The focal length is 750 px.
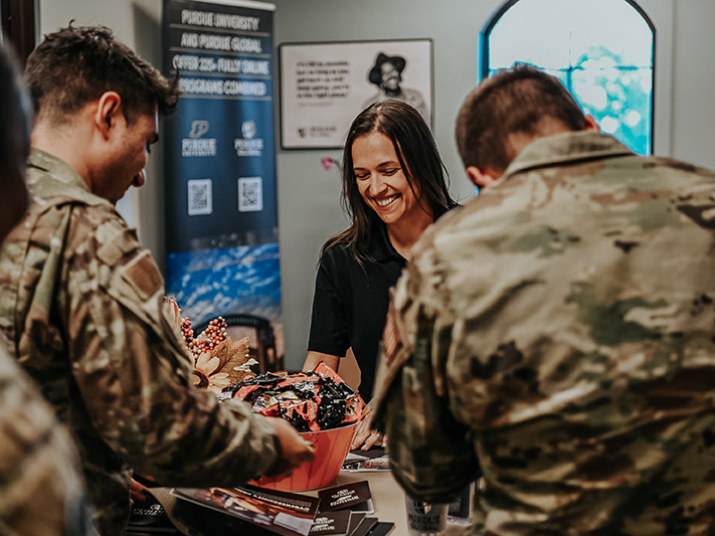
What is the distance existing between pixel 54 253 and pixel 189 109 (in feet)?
12.0

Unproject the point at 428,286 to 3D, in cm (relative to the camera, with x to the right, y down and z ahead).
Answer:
(9, 2, 97)

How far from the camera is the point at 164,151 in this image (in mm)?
4672

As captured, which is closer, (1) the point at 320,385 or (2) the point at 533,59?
(1) the point at 320,385

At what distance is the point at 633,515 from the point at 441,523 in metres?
0.40

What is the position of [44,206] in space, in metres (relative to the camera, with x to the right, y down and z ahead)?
(-0.43, -0.08, 1.04)

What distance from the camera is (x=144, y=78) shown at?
1226mm

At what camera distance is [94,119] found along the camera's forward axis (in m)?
1.17

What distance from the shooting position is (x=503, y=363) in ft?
3.04

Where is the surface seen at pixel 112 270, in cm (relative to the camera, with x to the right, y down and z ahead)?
(-33, 0, 102)

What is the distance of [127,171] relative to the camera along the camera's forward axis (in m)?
1.23

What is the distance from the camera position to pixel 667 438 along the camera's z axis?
906 millimetres

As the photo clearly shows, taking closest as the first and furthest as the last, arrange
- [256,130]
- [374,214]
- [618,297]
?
[618,297] < [374,214] < [256,130]

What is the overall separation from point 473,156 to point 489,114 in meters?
0.07

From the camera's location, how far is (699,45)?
510 centimetres

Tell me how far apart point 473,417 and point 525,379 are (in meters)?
0.09

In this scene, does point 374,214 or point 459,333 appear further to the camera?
point 374,214

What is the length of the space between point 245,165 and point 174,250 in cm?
72

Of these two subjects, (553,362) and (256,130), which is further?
(256,130)

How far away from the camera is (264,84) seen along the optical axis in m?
4.82

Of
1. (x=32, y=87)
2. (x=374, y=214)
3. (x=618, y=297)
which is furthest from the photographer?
(x=374, y=214)

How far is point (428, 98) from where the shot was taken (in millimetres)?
5353

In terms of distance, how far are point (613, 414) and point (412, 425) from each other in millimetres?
261
